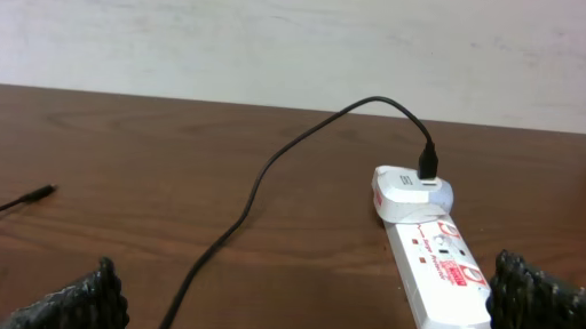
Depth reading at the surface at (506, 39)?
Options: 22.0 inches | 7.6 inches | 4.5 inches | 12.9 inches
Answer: 22.0 inches
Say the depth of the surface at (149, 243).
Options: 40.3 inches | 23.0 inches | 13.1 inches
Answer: 13.1 inches
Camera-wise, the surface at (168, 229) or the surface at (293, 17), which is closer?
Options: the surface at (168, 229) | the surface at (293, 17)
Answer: the surface at (168, 229)
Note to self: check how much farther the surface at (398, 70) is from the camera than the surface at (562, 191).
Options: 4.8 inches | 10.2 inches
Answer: 4.8 inches
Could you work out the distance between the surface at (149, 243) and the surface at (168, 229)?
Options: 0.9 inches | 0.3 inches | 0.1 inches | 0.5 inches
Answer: 0.9 inches
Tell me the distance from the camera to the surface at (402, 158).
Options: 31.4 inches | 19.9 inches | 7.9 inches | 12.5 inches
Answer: 19.9 inches
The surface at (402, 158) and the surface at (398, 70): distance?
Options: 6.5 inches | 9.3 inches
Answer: 6.5 inches
